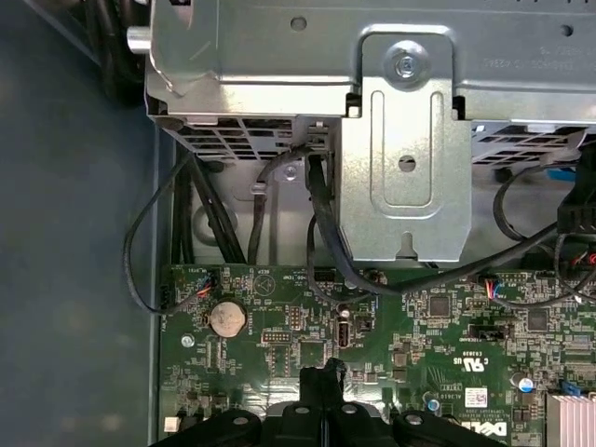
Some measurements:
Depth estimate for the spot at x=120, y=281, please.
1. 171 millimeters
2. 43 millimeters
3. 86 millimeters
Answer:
1.
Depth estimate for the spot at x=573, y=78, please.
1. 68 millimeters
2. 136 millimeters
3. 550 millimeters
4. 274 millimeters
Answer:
2.
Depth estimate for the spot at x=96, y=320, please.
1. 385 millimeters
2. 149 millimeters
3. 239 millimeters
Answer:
2.
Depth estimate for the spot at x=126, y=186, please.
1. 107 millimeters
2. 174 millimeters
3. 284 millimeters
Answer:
2.
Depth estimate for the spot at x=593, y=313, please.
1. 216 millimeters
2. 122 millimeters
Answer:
1.
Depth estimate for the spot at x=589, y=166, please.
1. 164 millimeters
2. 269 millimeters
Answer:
1.
